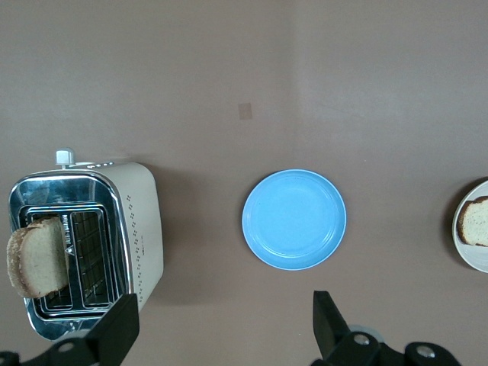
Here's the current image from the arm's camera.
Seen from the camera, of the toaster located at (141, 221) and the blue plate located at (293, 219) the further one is the blue plate.
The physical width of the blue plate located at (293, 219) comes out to 200 millimetres.
